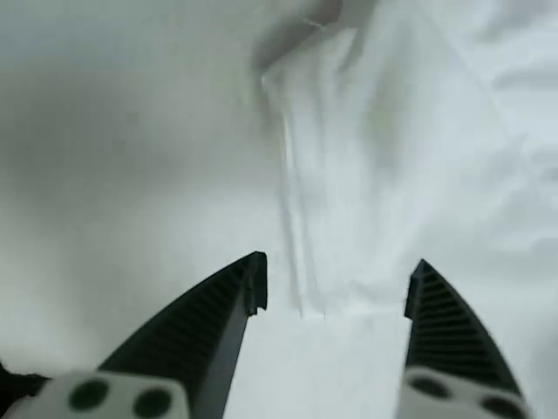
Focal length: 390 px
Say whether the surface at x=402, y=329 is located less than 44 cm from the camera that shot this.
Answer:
yes
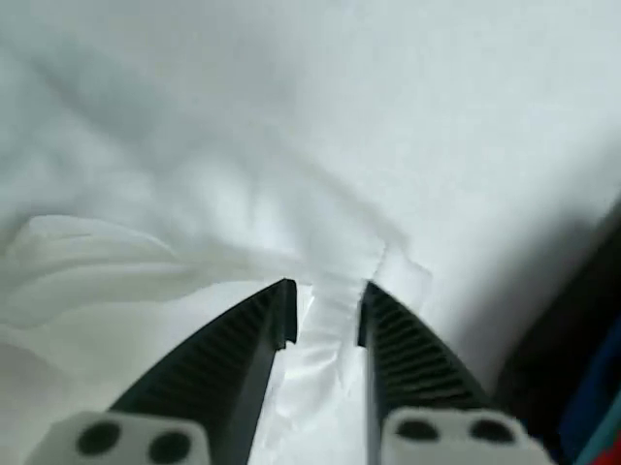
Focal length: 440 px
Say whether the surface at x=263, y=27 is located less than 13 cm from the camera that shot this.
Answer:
no
